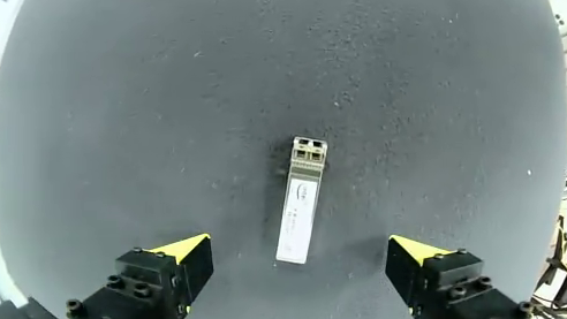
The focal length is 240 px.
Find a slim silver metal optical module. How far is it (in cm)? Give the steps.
Location: (308, 151)
Endpoints: (286, 198), (315, 202)
Apparent span = sqrt((315 - 286)^2 + (202 - 198)^2) = 29 px
True span: about 1.2 cm
Distance = focal length * true span / apparent span = 240 * 1.2 / 29 = 9.9 cm
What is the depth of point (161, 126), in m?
0.107
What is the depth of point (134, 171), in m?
0.107
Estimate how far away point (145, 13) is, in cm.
10.7
